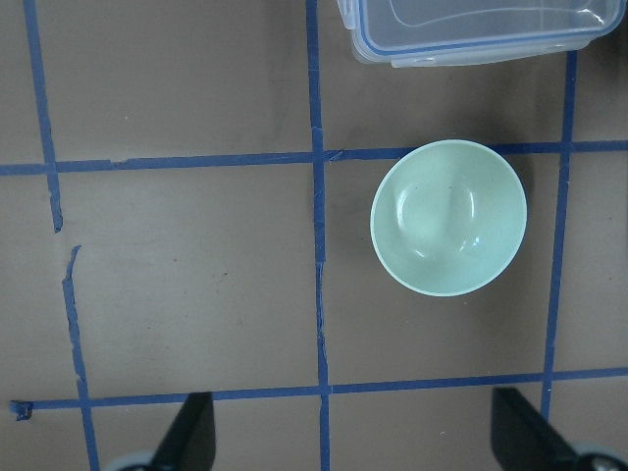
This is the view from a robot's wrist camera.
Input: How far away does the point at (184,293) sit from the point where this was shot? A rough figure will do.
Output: ~45 cm.
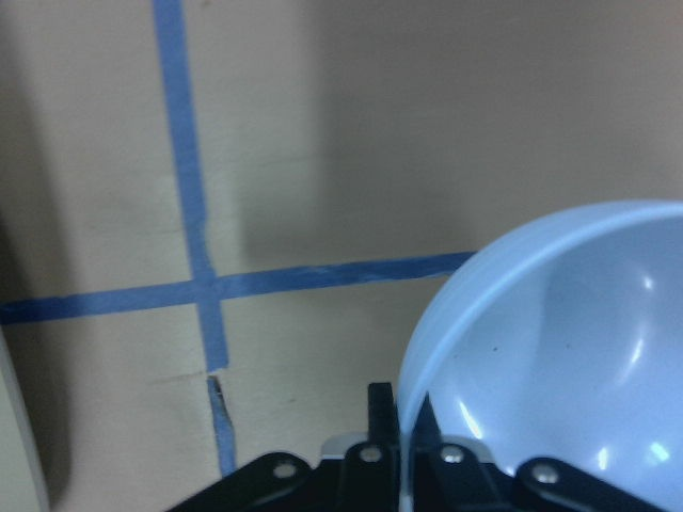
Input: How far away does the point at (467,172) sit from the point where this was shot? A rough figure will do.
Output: ~21 cm.
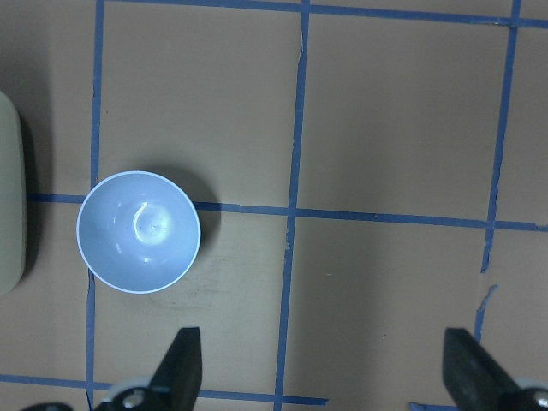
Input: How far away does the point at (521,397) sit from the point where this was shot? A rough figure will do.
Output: ~10 cm.
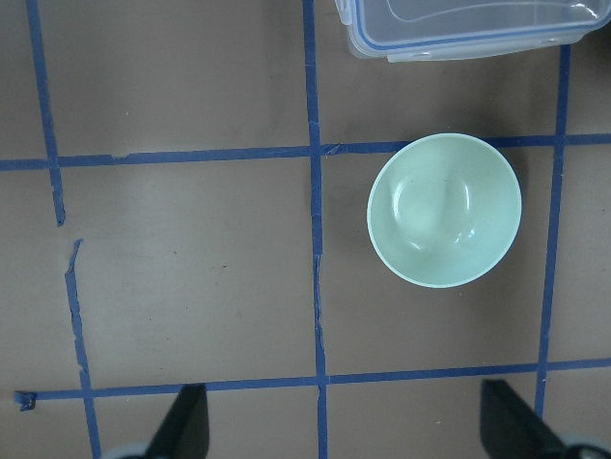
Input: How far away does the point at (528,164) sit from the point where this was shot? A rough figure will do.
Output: ~44 cm.
